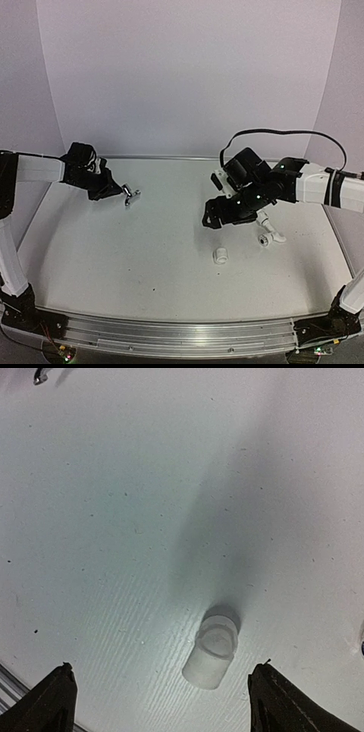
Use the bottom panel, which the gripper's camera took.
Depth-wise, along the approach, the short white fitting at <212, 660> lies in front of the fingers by 6.3 cm.
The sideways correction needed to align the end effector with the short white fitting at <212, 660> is 3.5 cm to the right.
